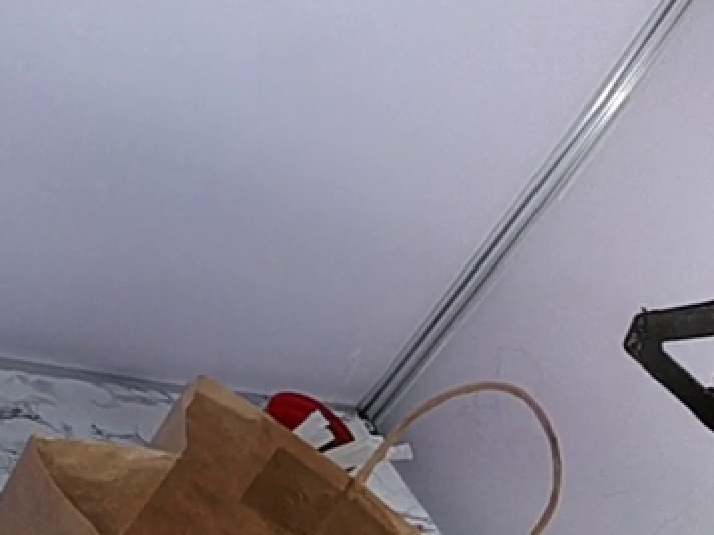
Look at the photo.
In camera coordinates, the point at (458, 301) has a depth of 102.8 centimeters.
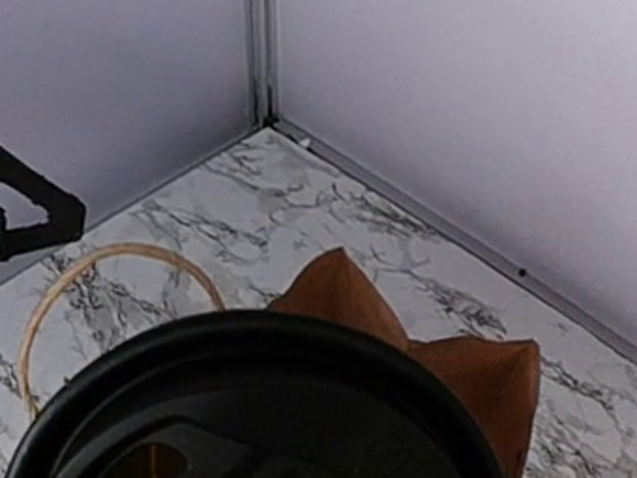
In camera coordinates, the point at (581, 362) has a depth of 63.8 centimeters.
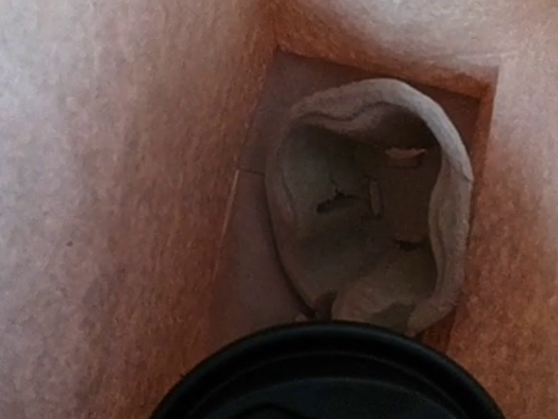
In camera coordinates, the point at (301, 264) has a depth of 21.8 centimeters.
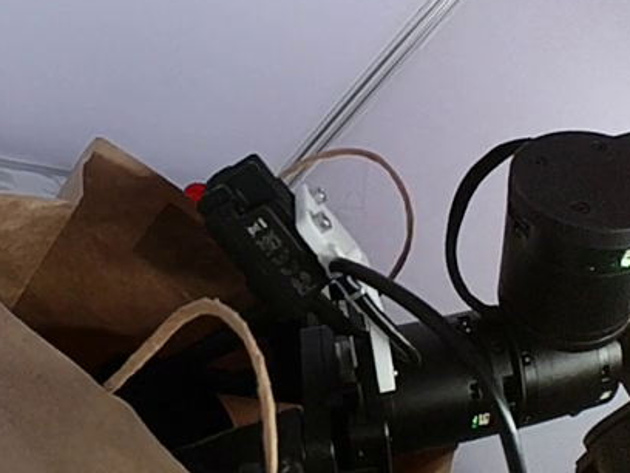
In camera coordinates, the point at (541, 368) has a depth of 18.9 centimeters.
